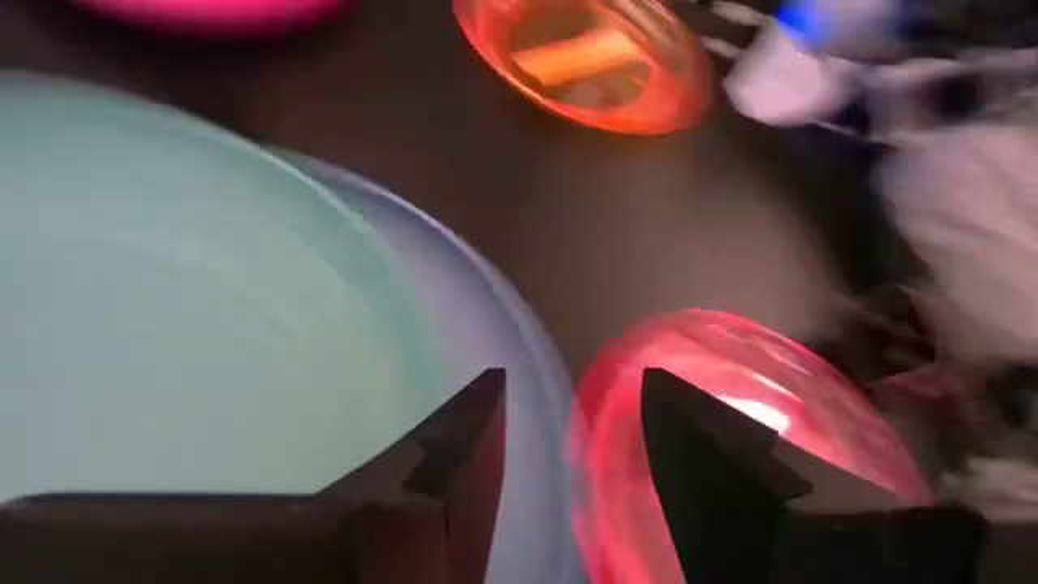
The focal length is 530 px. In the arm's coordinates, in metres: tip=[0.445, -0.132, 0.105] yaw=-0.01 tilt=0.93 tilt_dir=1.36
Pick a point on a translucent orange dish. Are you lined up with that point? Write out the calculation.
Translucent orange dish: at (604, 57)
Where the gripper would land if lowered vertically: (482, 488)
Gap right in the image ≈ 0.067 m
Gap up in the image ≈ 0.269 m
Image right, in the arm's axes = (cos(yaw), sin(yaw)) = (cos(-0.01), sin(-0.01)) = (1.000, -0.010)
Image up, in the arm's axes = (-sin(yaw), cos(yaw)) = (0.010, 1.000)
Move = gap right × image right + gap up × image up = 0.067 × (1.000, -0.010) + 0.269 × (0.010, 1.000) = (0.070, 0.268) m
Goal = tip + move = (0.445, -0.132) + (0.070, 0.268) = (0.515, 0.136) m
Length of the move = √(0.070² + 0.268²) = 0.277 m
Lined up (within 0.02 m)? 0.277 ≥ 0.02, so no
